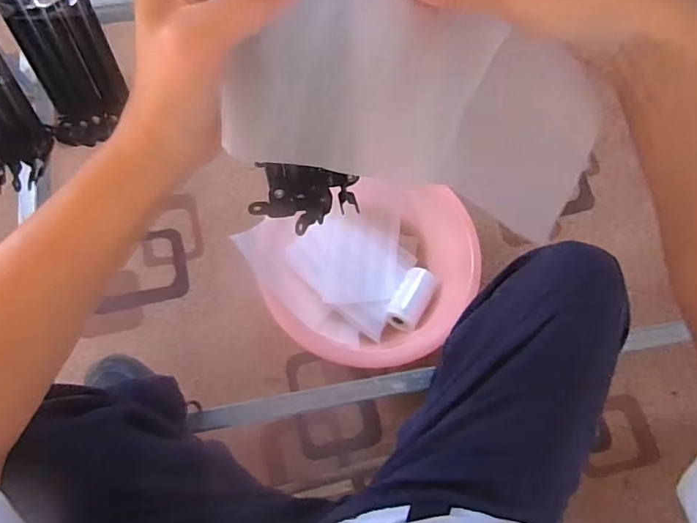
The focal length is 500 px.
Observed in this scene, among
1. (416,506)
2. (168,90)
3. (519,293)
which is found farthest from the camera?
(519,293)

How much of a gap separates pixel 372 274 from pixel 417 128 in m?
0.698

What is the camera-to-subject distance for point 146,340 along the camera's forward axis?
912 millimetres

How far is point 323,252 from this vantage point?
89.8cm

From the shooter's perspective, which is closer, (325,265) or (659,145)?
(659,145)

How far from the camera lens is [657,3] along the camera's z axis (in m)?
0.191

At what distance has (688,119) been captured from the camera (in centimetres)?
21.7

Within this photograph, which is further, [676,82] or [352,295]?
[352,295]

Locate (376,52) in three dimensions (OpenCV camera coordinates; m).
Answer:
(0.012, -0.093, 0.221)

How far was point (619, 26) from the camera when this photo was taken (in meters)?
0.196

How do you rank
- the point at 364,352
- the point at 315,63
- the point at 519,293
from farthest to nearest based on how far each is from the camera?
1. the point at 364,352
2. the point at 519,293
3. the point at 315,63

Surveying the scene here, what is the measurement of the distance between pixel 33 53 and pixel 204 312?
0.670 meters

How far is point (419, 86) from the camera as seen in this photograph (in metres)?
0.230

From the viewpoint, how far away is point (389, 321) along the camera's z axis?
0.880 m

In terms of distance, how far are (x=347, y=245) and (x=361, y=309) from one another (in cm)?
12.1

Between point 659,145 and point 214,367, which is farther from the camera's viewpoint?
point 214,367

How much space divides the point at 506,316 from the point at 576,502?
0.537m

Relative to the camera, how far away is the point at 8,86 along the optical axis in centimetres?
28.5

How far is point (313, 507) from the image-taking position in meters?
0.439

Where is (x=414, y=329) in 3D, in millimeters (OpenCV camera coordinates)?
(112, 117, 867)

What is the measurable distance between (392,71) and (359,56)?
0.017 m

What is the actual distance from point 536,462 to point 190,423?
44.4 centimetres

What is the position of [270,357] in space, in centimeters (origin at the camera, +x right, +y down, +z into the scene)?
(-14.6, 17.9, 91.9)
